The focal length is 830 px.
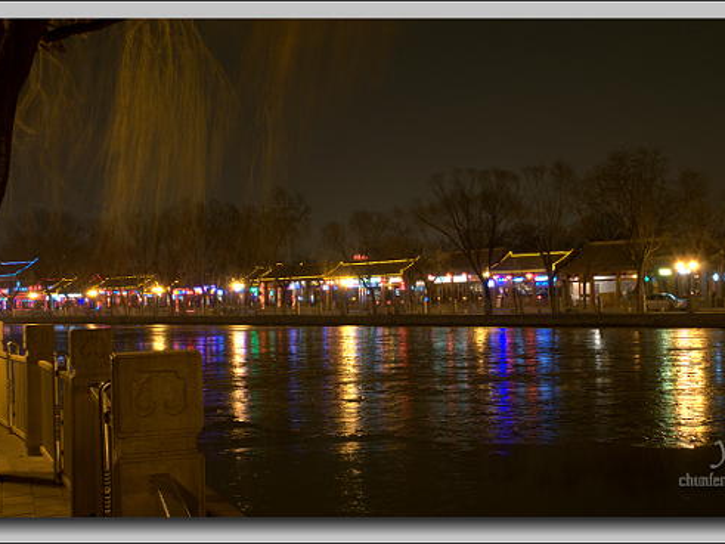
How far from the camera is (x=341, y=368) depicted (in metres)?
18.8

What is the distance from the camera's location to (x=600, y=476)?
24.2 feet

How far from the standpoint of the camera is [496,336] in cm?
3086

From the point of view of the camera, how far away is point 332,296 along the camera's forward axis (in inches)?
2957

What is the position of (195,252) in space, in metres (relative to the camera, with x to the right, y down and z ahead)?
(-13.90, -1.66, 69.46)

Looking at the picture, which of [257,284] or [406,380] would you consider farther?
[257,284]

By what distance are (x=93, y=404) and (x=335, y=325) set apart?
39.3 metres

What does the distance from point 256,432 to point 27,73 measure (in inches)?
204

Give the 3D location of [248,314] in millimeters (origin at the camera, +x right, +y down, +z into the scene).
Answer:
(-8125, 3014, 59483)

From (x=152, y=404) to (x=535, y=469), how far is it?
4248 millimetres

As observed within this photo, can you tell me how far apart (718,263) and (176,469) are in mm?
51251

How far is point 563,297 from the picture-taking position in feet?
183

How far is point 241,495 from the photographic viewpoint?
23.4 feet

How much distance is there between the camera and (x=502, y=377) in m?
16.0

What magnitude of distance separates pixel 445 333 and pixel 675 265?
25991 mm

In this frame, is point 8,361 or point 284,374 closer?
point 8,361

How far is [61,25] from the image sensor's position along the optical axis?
7599mm

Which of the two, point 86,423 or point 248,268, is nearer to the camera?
point 86,423

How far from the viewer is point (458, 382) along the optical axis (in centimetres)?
1538

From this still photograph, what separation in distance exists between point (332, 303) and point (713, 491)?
186ft

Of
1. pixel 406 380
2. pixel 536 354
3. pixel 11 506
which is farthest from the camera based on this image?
pixel 536 354

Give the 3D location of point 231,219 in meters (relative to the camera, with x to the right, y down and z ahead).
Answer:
(-10.86, -4.34, 68.85)

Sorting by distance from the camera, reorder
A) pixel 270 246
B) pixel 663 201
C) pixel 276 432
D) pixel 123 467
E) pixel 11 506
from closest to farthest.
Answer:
pixel 123 467, pixel 11 506, pixel 276 432, pixel 663 201, pixel 270 246
